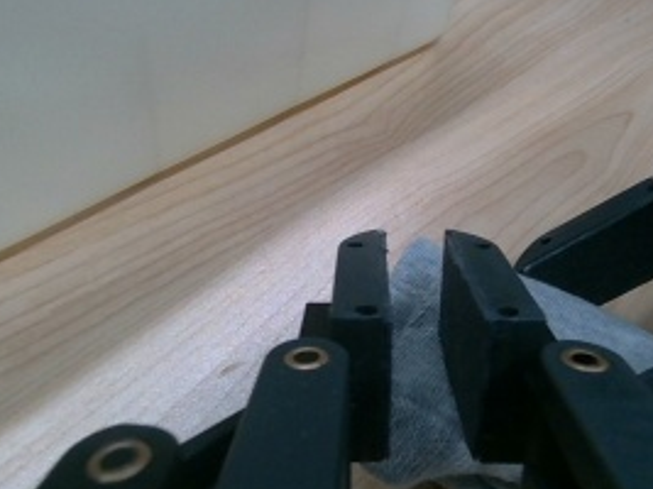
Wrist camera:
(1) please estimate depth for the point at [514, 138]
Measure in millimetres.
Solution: roughly 206 millimetres
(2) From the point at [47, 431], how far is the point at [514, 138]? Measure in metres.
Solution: roughly 0.181 metres
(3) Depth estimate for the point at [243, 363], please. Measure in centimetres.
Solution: roughly 12.9 centimetres
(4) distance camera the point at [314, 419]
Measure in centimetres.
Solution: roughly 5.9 centimetres
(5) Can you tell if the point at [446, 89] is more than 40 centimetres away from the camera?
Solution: no
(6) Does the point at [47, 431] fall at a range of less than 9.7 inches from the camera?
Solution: yes
